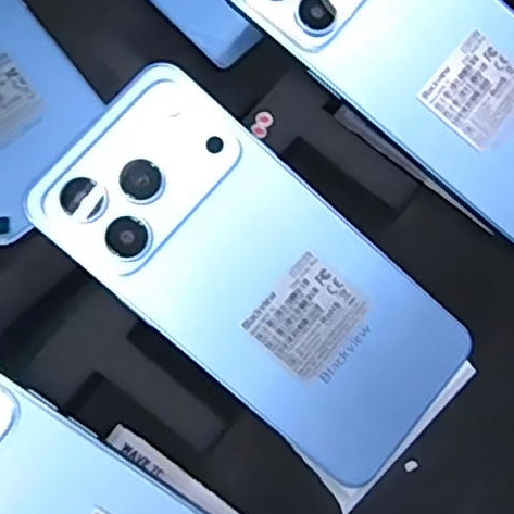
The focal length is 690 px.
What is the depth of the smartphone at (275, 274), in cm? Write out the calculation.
Edge pixels: (92, 125), (427, 422)
Physical size across the view ~ 16.6 cm
Apparent size = sqrt((427 - 92)**2 + (422 - 125)**2) = 448 px
Depth = focal length * physical size / apparent size = 690 * 16.6 / 448 = 25.6 cm
